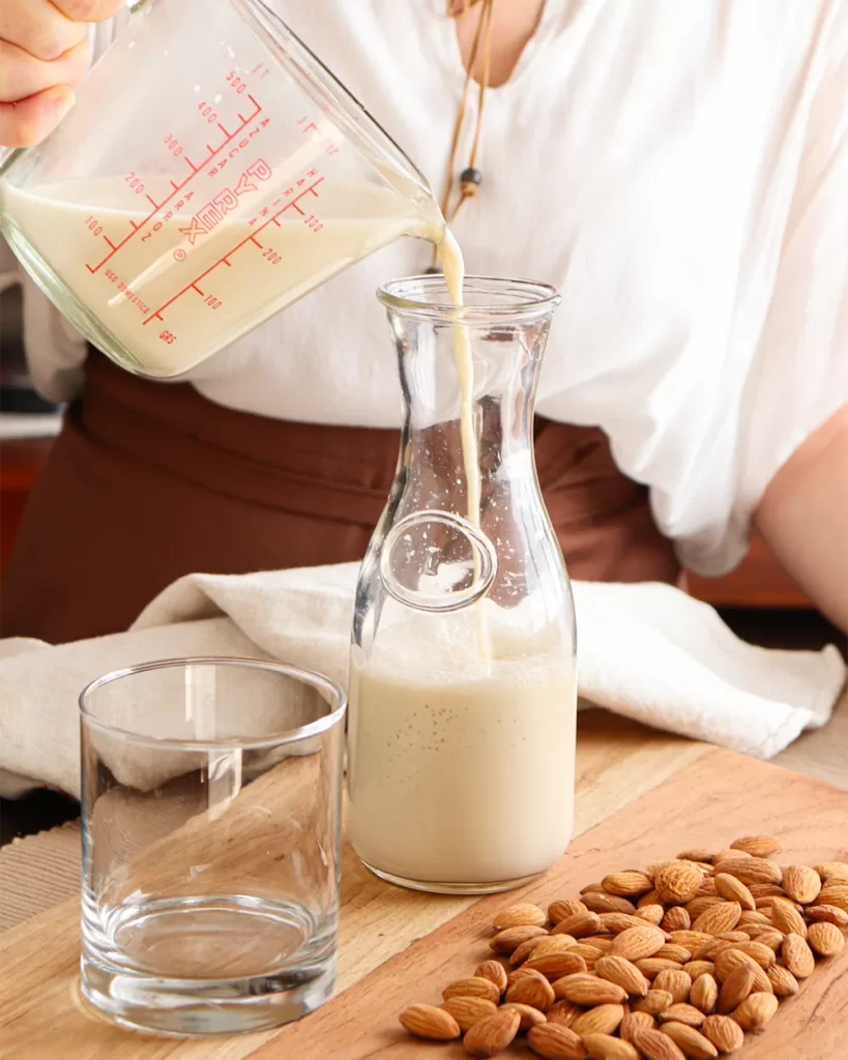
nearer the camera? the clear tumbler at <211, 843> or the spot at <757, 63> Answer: The clear tumbler at <211, 843> is nearer the lens.
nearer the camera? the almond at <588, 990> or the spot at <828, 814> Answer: The almond at <588, 990> is nearer the lens.
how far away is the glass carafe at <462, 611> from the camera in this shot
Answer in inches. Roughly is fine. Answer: 30 in or so.
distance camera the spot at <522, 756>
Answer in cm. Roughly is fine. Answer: Its depth is about 75 cm.
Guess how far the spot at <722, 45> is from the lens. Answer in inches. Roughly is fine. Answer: I'd estimate 39 in.
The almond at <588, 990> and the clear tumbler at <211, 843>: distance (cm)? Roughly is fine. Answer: That's roughly 12 cm.
